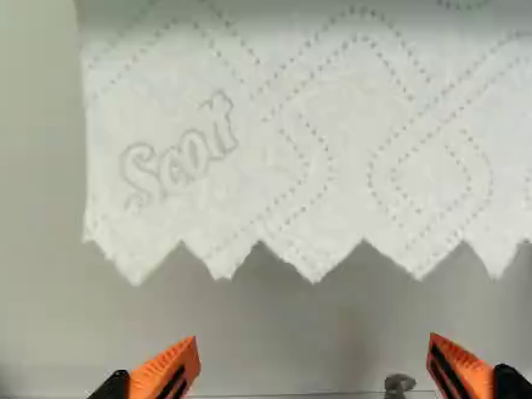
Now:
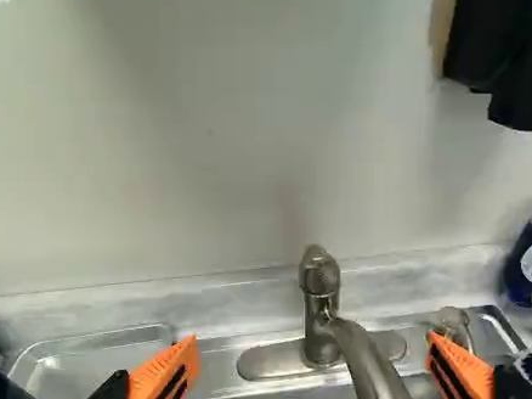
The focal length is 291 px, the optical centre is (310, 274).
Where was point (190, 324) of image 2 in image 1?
out of view
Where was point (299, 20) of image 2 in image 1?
hidden
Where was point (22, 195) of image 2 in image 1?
[80, 305]
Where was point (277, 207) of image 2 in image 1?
[346, 335]
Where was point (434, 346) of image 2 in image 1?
moved
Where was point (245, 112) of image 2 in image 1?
hidden
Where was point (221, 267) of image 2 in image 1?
[270, 389]
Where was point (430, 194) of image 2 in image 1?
[516, 332]
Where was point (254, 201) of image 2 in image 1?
[322, 327]
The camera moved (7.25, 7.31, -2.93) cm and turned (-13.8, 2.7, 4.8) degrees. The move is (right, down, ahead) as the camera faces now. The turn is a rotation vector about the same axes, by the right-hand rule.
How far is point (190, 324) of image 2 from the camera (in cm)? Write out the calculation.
In image 1: out of view, so can't triangulate
Estimated depth: about 47.6 cm
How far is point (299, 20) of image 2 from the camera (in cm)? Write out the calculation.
In image 1: hidden, so can't triangulate
Estimated depth: about 25.7 cm
